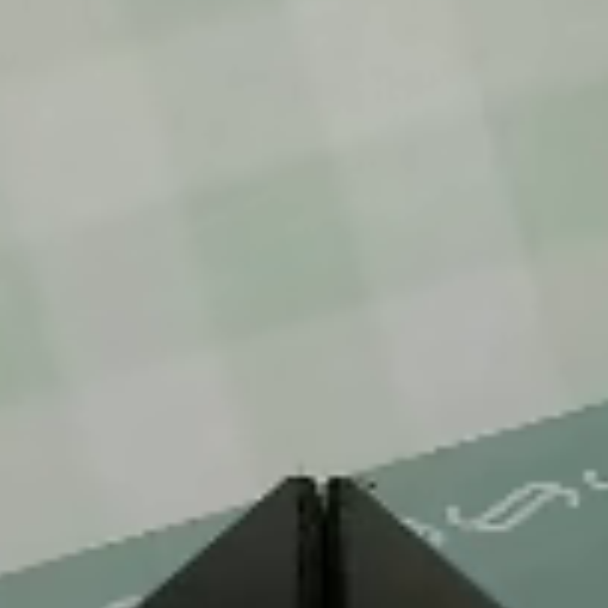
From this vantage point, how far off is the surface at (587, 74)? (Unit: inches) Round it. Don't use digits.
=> fourteen inches
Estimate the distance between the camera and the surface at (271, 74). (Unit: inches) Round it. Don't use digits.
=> fourteen inches
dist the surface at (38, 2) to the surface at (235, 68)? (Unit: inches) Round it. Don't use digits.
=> two inches
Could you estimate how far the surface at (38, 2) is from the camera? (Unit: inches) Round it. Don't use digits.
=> fourteen inches
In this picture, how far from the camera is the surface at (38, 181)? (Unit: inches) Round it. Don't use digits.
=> fourteen inches
